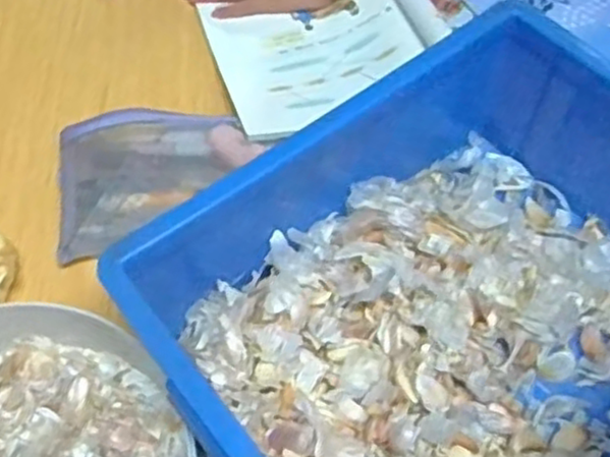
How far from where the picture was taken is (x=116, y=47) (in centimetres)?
67.8

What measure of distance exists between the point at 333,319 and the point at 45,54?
0.402 m

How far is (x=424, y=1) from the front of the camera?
65.7 cm

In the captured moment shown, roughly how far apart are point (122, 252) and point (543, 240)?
306 mm

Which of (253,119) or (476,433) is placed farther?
(253,119)

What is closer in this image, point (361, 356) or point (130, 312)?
point (130, 312)

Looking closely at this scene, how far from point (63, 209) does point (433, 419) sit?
1.073 ft

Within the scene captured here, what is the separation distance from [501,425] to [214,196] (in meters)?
0.232

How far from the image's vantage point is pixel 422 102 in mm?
512

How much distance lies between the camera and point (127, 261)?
0.398 m

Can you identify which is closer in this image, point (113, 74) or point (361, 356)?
point (361, 356)

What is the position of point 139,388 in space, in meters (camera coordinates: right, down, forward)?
(-0.115, 0.110, 0.487)

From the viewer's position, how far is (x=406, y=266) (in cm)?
49.8

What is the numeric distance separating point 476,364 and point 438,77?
196 millimetres

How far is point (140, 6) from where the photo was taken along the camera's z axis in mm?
710

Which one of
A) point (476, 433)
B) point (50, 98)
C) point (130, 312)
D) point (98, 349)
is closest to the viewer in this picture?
point (130, 312)

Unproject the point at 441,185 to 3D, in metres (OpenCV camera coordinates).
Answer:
(0.103, -0.032, 0.550)

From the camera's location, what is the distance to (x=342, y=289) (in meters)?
0.489

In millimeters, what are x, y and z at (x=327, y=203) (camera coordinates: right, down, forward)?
(16, -18, 517)

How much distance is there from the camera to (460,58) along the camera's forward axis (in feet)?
1.622

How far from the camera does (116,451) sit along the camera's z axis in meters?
0.443

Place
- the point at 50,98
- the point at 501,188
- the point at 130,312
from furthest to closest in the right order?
1. the point at 50,98
2. the point at 501,188
3. the point at 130,312

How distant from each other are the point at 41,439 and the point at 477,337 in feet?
0.955
